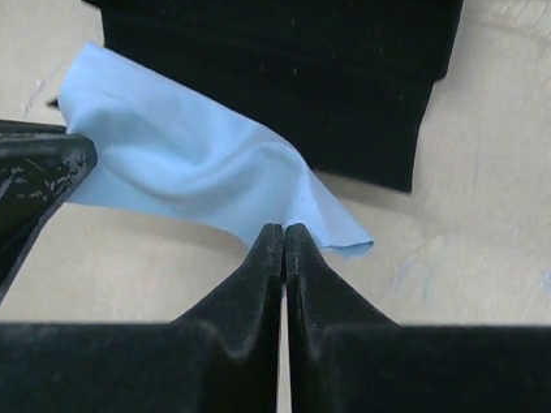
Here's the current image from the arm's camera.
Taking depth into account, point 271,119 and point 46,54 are 12 centimeters apart.
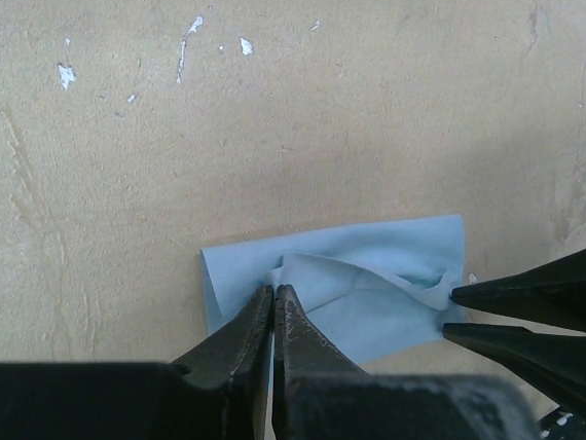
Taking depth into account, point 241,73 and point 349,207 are 8 centimeters apart.
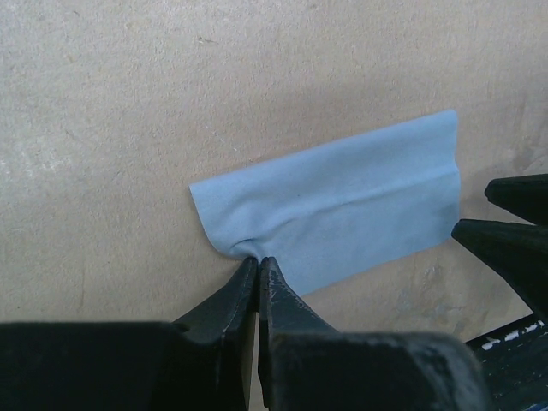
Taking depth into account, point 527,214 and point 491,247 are 3 centimeters apart.
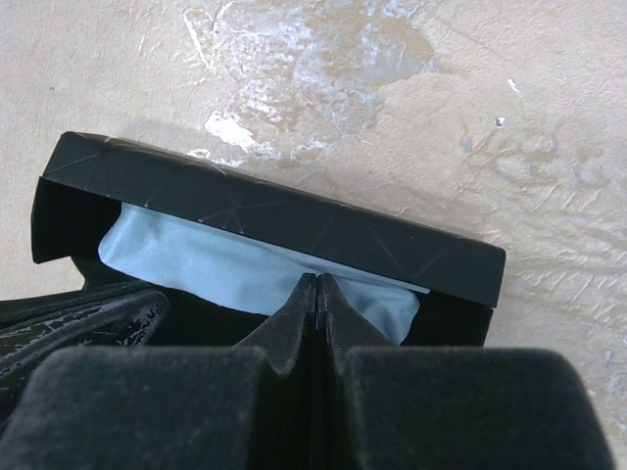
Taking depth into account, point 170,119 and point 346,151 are 7 centimeters apart.
